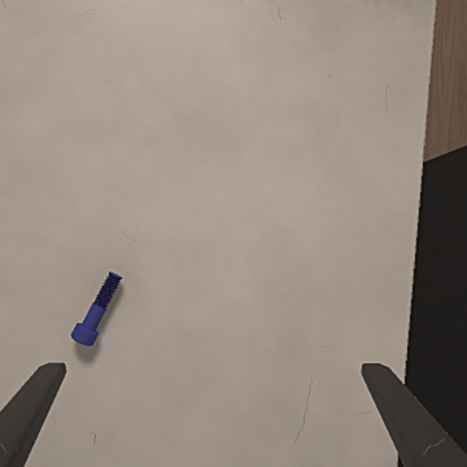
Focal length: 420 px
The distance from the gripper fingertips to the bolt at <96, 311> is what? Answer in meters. Around 0.122 meters to the bolt at <96, 311>.
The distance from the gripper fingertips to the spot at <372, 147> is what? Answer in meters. Around 0.187 meters to the spot at <372, 147>.
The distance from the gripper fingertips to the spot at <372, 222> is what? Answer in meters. Around 0.169 meters to the spot at <372, 222>.
